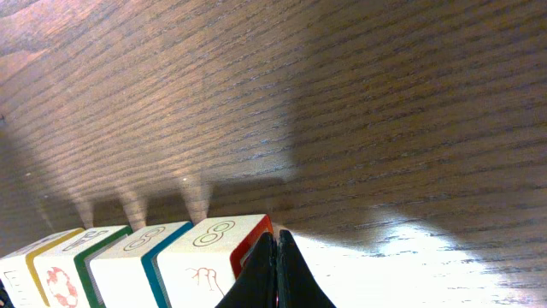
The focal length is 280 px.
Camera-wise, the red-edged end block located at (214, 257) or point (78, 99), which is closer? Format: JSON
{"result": "red-edged end block located at (214, 257)"}
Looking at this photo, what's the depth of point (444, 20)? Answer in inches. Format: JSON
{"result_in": 2.9}
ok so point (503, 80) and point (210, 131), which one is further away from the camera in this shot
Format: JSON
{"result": "point (210, 131)"}
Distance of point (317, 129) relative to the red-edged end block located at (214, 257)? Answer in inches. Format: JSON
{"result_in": 2.0}
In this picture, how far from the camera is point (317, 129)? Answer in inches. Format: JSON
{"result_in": 3.6}
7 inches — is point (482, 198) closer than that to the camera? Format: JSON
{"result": true}
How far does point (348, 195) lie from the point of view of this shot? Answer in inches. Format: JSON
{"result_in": 3.7}
